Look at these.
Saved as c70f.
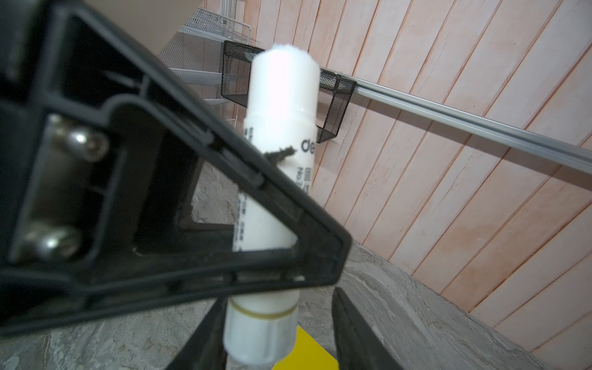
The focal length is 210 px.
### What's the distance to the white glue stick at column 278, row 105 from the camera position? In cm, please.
6.3

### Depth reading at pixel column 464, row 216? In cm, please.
47.6

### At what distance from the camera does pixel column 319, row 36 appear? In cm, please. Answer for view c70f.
54.9

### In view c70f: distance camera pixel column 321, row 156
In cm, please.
63.6

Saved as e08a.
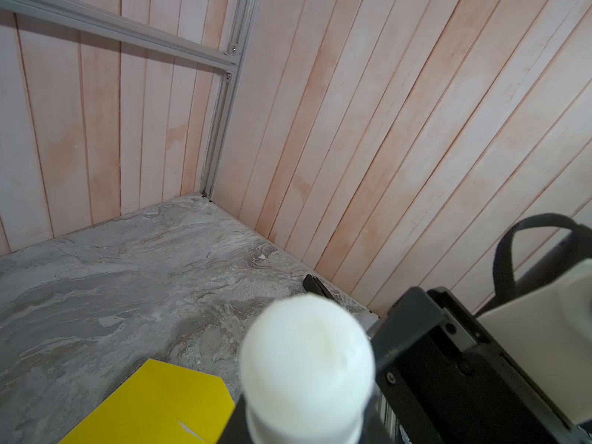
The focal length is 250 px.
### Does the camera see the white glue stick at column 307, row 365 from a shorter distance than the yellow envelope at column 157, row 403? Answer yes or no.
yes

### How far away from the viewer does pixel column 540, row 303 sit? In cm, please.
10.0

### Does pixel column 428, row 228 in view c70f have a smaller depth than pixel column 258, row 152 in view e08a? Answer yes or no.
yes

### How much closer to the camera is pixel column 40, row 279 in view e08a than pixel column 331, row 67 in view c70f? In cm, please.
11.7

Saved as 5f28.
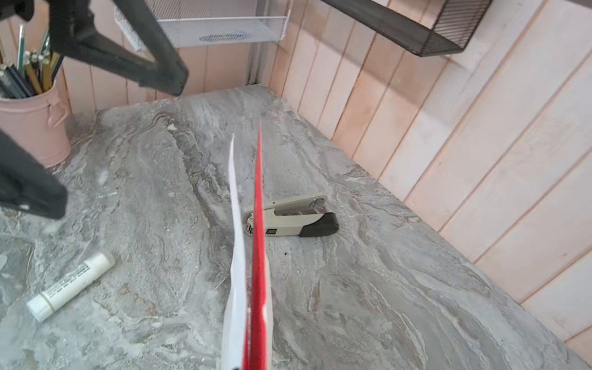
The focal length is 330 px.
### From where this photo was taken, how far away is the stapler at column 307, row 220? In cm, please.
50.3

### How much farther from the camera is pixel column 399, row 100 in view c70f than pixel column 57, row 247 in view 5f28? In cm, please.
7.8

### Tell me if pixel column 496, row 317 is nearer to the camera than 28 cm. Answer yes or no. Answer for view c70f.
no

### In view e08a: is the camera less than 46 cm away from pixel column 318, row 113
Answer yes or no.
no

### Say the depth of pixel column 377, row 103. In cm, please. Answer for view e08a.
61.1

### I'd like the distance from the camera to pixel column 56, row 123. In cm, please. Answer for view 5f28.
44.7

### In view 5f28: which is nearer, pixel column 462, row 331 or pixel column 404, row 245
pixel column 462, row 331

